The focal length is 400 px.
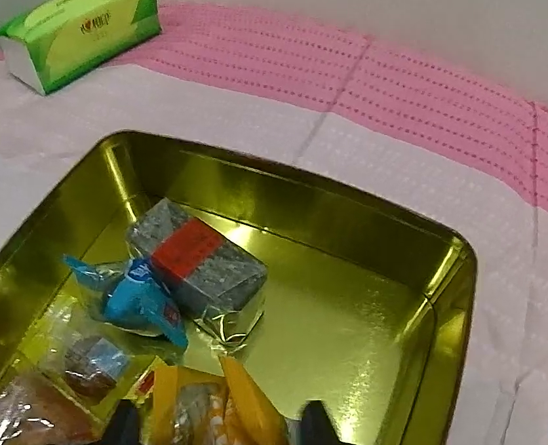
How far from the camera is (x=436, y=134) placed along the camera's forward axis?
0.864ft

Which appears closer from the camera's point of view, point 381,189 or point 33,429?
point 33,429

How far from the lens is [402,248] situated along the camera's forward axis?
166 millimetres

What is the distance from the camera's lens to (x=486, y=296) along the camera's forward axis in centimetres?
18.5

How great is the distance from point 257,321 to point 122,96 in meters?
0.209

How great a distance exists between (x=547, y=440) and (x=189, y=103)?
0.967 feet

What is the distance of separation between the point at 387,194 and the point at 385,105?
0.303ft

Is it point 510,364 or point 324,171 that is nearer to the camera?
point 510,364

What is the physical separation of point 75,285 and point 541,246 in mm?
261

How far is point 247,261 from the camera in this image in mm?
149

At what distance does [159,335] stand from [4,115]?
0.867 feet

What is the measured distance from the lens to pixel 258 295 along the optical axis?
15.1 cm

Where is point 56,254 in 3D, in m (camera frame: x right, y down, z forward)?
(-0.098, 0.011, 0.165)

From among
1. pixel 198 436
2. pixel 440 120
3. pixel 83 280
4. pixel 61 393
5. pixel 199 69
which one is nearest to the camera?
pixel 198 436

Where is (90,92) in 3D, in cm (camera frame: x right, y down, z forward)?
(-14.1, -11.0, 28.9)

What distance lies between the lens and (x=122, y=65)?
31.3 centimetres

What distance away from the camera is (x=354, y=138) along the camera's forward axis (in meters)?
0.252

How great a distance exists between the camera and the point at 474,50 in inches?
12.23

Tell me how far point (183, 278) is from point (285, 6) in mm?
331

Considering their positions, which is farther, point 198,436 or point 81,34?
point 81,34

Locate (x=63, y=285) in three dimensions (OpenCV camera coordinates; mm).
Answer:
(-100, 27, 172)

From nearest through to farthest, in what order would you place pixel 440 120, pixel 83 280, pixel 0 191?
pixel 83 280, pixel 0 191, pixel 440 120

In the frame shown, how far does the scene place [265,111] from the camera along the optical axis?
0.267 meters
